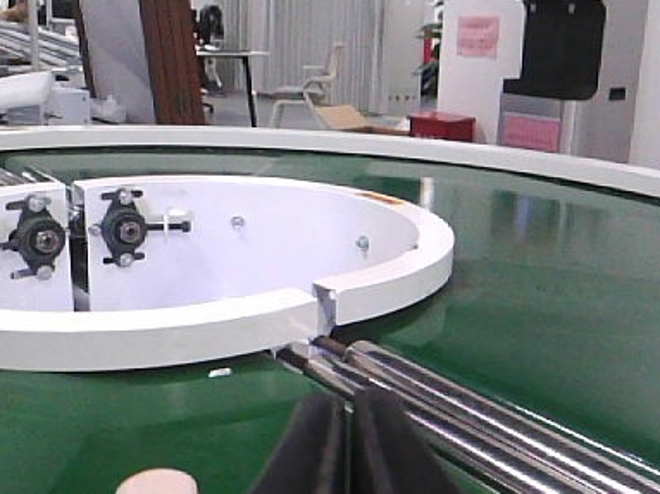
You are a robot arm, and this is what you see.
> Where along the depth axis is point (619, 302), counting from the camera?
about 854mm
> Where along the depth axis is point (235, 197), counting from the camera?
about 1189mm
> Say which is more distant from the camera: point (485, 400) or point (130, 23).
point (130, 23)
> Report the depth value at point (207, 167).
about 1526mm
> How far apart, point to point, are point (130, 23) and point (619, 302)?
about 1608mm
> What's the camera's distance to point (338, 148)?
about 1714mm
